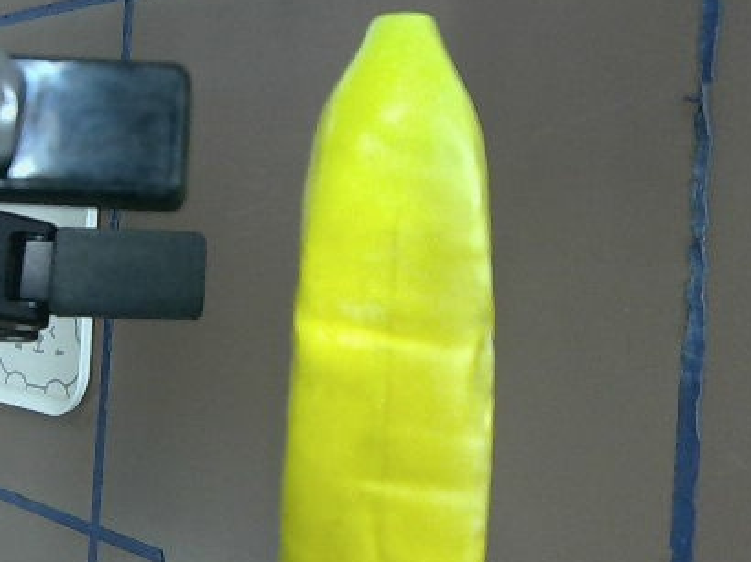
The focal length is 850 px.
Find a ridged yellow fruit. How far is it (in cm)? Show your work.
Location: (389, 453)
Opposite edges: (295, 342), (492, 354)
Span in pixels = √((492 − 295)² + (354 − 342)²) = 197 px
True span ≈ 2.9 cm
Distance = focal length × true span / span in pixels = 850 × 2.9 / 197 = 12.5 cm
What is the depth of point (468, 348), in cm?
12.3
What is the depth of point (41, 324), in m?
0.242
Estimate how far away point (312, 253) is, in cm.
13.0
